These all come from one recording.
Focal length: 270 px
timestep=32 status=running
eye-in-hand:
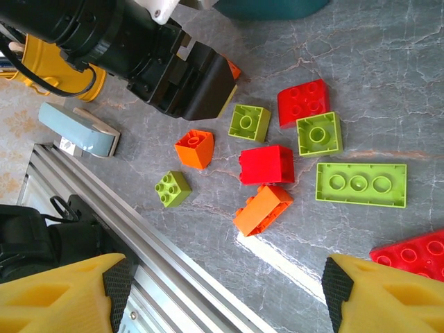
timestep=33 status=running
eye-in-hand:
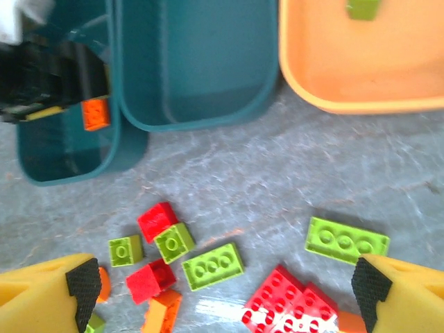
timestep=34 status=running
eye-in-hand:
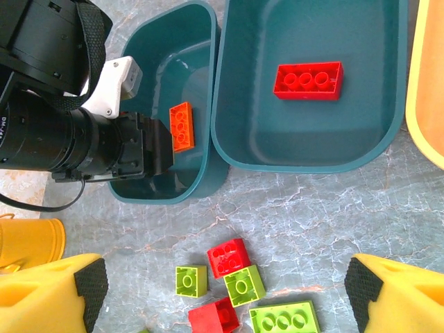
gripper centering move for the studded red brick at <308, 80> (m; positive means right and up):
+0.085, +0.028
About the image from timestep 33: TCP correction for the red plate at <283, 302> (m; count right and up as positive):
+0.054, -0.150
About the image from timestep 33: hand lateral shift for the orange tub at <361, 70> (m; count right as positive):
+0.126
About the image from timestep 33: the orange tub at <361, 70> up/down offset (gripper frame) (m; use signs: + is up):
+0.042
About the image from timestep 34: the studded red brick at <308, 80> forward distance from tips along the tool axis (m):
0.217
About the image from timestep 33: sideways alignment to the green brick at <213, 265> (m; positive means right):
-0.013
